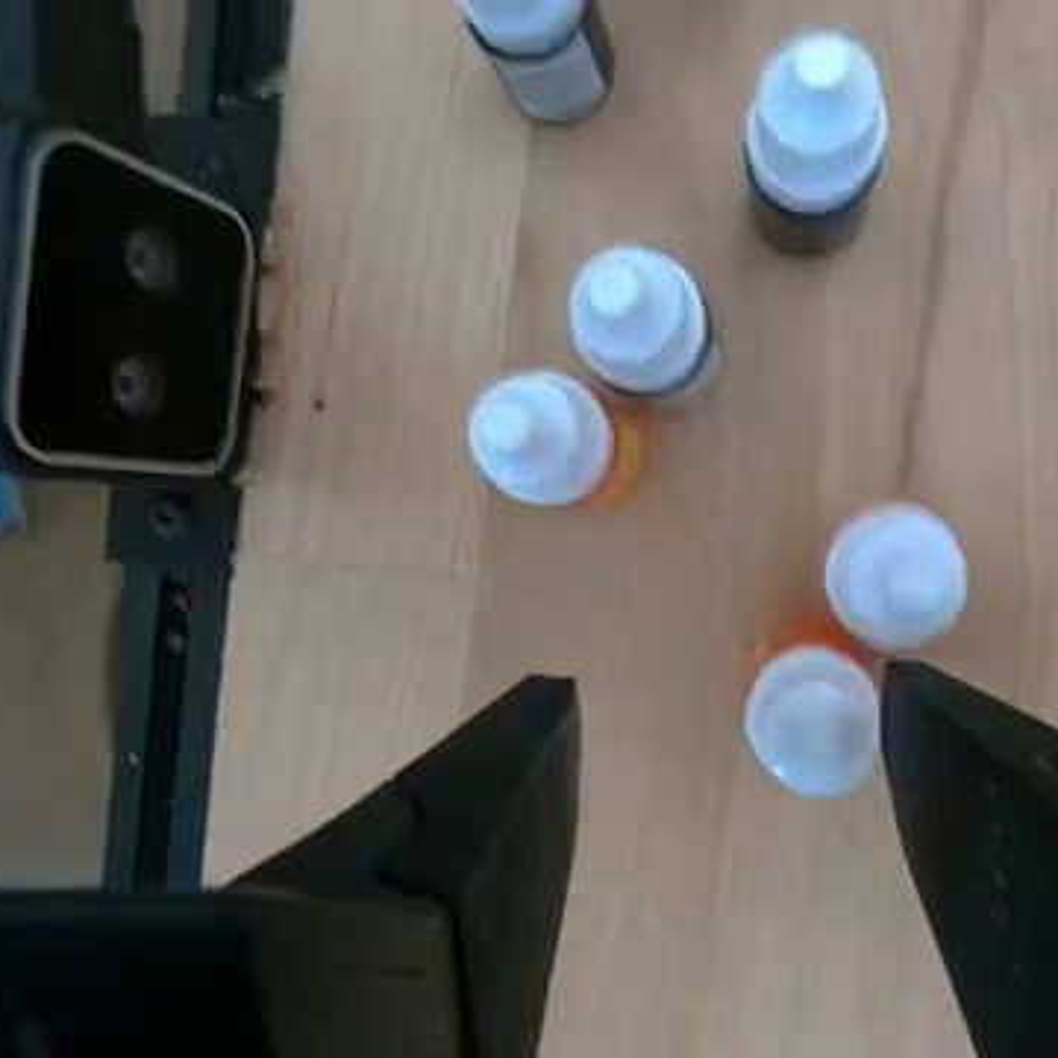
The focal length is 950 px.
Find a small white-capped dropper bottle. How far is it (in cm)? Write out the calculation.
Pixel: (633, 307)
Edge pixels: (571, 326), (709, 326)
Size in the image = 709 − 571 = 138 px
Physical size ≈ 1.8 cm
Depth = focal length × physical size ÷ size in the image = 950 × 1.8 ÷ 138 = 12.4 cm
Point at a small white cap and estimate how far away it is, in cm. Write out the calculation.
Pixel: (536, 421)
Edge pixels: (540, 371), (540, 504)
Size in the image = 504 − 371 = 133 px
Physical size ≈ 1.7 cm
Depth = focal length × physical size ÷ size in the image = 950 × 1.7 ÷ 133 = 12.1 cm
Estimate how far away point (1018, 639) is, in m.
0.149
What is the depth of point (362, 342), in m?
0.162
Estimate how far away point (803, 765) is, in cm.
11.8
